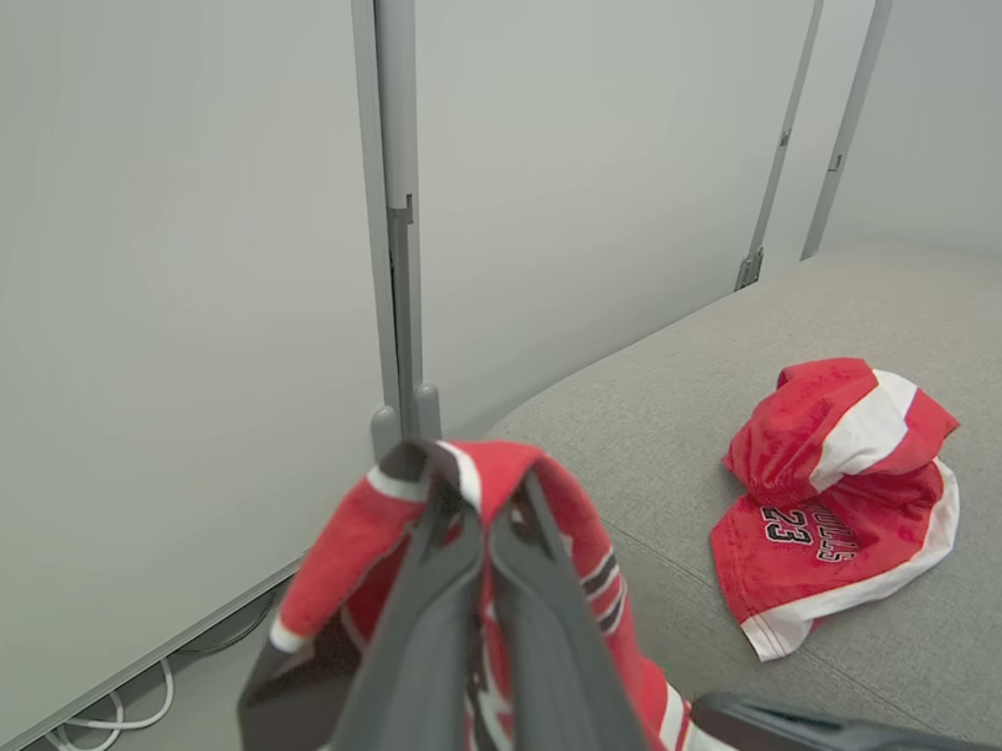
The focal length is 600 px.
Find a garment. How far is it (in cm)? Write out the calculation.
Pixel: (840, 523)
Endpoints: (773, 392), (889, 595)
Size in the image = sqrt((889 - 773)^2 + (595 - 392)^2) = 234 px
Actual size ≈ 15.3 cm
Distance = focal length * actual size / size in the image = 600 * 15.3 / 234 = 39.2 cm
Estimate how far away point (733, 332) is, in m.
0.724
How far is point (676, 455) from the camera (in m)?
0.520
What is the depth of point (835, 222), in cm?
135.6
